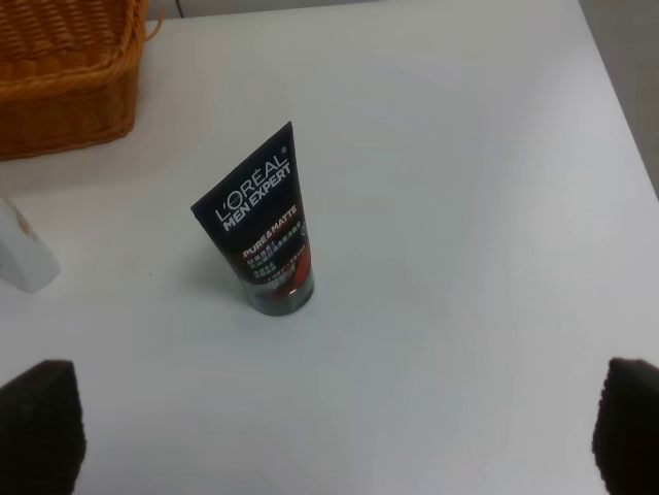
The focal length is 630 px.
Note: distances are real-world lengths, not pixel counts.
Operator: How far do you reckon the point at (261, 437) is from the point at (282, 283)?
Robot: 9.6 cm
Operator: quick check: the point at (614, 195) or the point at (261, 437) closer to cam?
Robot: The point at (261, 437)
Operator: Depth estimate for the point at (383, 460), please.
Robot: 37.0 cm
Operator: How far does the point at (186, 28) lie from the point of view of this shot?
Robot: 65.5 cm
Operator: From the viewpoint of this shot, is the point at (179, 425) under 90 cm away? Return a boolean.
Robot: True
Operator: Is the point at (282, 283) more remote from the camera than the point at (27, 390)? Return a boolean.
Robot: True
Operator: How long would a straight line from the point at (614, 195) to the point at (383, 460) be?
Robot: 27.2 cm
